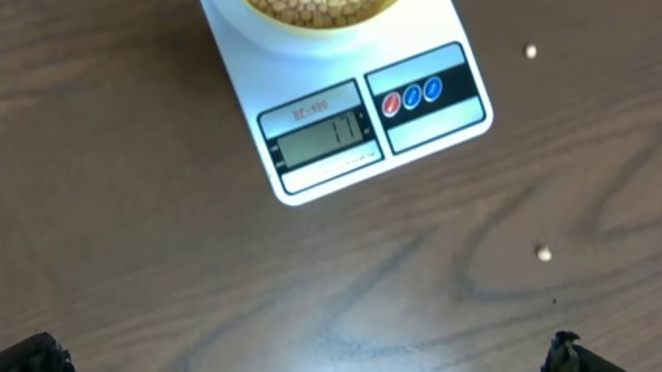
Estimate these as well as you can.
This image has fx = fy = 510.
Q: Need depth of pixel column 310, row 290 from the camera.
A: The camera is 32.9cm from pixel column 310, row 290.
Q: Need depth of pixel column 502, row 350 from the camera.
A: The camera is 33.4cm from pixel column 502, row 350.
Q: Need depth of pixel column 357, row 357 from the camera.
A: The camera is 32.7cm from pixel column 357, row 357.
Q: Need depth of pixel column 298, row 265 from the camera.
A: The camera is 33.0cm from pixel column 298, row 265.
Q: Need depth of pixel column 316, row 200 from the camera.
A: The camera is 33.5cm from pixel column 316, row 200.
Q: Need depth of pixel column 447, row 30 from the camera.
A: The camera is 33.1cm from pixel column 447, row 30.
